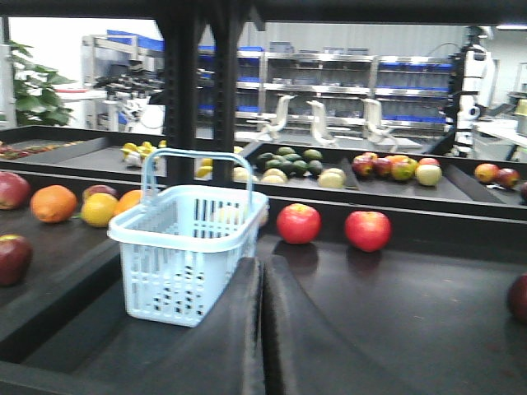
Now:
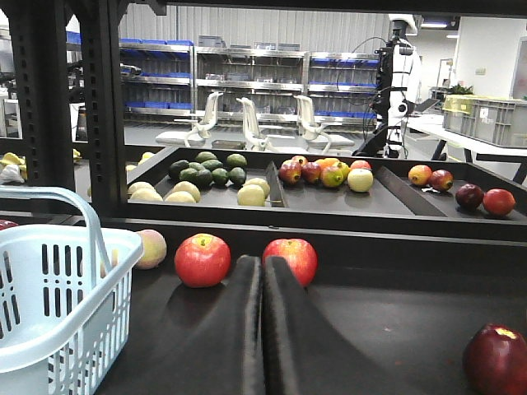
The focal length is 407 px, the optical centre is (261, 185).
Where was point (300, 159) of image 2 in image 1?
[371, 155]
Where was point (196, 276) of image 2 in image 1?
[294, 234]
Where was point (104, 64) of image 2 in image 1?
[229, 72]
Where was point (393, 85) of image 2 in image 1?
[464, 89]
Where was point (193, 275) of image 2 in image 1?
[293, 233]
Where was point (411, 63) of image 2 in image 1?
[484, 68]
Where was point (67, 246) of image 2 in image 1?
[213, 201]
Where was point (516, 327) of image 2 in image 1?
out of view
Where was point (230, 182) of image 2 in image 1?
[308, 173]
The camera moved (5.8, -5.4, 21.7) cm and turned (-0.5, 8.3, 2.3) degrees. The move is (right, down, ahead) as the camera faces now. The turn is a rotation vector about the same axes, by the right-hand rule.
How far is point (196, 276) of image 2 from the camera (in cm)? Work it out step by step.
Same point in image 1: (294, 234)
Lens distortion: small
Without the rotation = (294, 234) rotated by (0.5, -8.3, -2.3) degrees = (237, 230)
Parallax in y = 230 - 276 = -46 px
Pixels from centre = 230 - 185 = 45 px
Depth = (focal length * move down - pixels from centre * move ahead) / parallax = (407 * (-5.4) - 45 * 21.7) / (-46) = (-2197.8 - 976.5) / (-46) = -3174.3 / (-46) = 69.0 cm
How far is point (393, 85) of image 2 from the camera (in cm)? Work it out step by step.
Same point in image 1: (464, 89)
Lens distortion: small
Without the rotation = (464, 89) rotated by (0.5, -8.3, -2.3) degrees = (391, 84)
Parallax in x = 391 - 393 = -2 px, too small to triangulate
Estimated depth: about 221.8 cm
